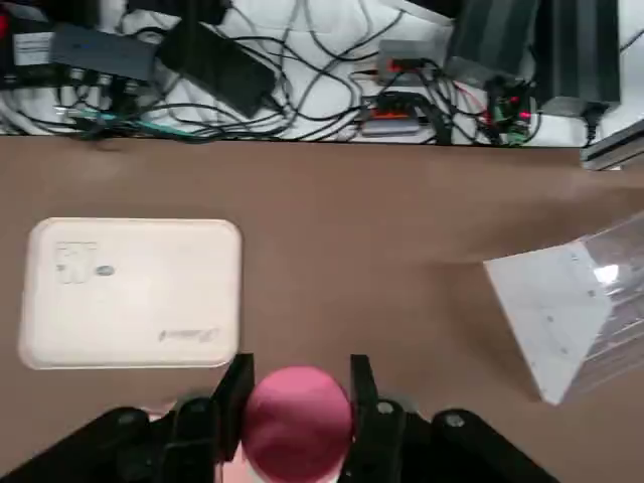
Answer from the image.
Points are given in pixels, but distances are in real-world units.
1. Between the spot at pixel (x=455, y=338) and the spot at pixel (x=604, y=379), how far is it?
9.8 in
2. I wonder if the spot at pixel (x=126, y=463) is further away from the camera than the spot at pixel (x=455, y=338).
no
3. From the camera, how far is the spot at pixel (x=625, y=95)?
27.9 in
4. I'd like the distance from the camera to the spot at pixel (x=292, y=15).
26.7 in
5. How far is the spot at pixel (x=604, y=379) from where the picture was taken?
24.3 in
